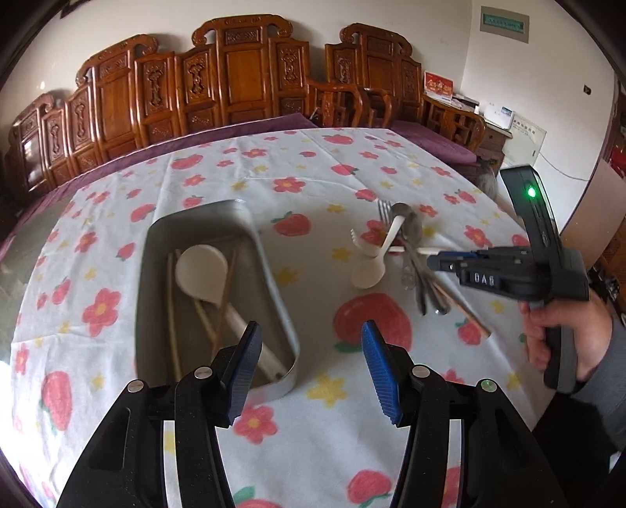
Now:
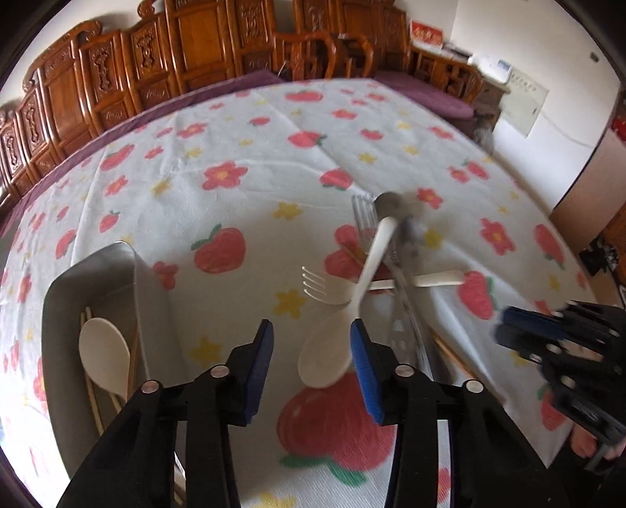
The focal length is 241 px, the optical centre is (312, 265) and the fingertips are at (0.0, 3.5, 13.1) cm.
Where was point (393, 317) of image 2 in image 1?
[404, 266]
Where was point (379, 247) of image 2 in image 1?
[394, 230]
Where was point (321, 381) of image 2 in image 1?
[365, 286]
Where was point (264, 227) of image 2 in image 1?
[321, 215]
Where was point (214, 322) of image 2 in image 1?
[292, 260]
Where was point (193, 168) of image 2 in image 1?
[263, 177]
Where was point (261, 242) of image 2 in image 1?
[320, 222]
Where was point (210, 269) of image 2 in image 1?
[286, 233]
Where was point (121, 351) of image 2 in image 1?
[220, 269]
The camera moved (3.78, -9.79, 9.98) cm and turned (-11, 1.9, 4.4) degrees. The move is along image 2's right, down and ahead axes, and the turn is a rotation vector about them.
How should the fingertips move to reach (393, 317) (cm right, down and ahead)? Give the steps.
In image 1: (404, 266)
Lens distortion: small
Without the rotation = (404, 266) rotated by (11, -1.9, -4.4) degrees = (395, 213)
Parallax in y = 213 - 317 = -104 px
Pixels from centre = 213 - 265 = -52 px
Depth = (focal length * move down - pixels from centre * move ahead) / parallax = (241 * (-9.79) - (-52) * 9.98) / (-104) = (-2359.39 - (-518.96)) / (-104) = -1840.43 / (-104) = 17.7 cm
Right of the camera ~ 6.3 cm
Down from the camera ~ 4.0 cm
From the fingertips = (right, down, depth) - fingertips = (6.3, 4.0, 17.7) - (0.0, 3.5, 13.1) = (6.3, 0.5, 4.6) cm
Between the fingers? no
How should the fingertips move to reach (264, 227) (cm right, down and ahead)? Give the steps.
In image 1: (321, 215)
Lens distortion: small
Without the rotation = (321, 215) rotated by (11, -1.9, -4.4) degrees = (307, 164)
Parallax in y = 164 - 227 = -63 px
Pixels from centre = 164 - 265 = -101 px
Depth = (focal length * move down - pixels from centre * move ahead) / parallax = (241 * (-9.79) - (-101) * 9.98) / (-63) = (-2359.39 - (-1007.98)) / (-63) = -1351.41 / (-63) = 21.5 cm
Right of the camera ~ -4.4 cm
Down from the camera ~ -3.5 cm
From the fingertips = (right, down, depth) - fingertips = (-4.4, -3.5, 21.5) - (0.0, 3.5, 13.1) = (-4.4, -7.0, 8.4) cm
Between the fingers? no
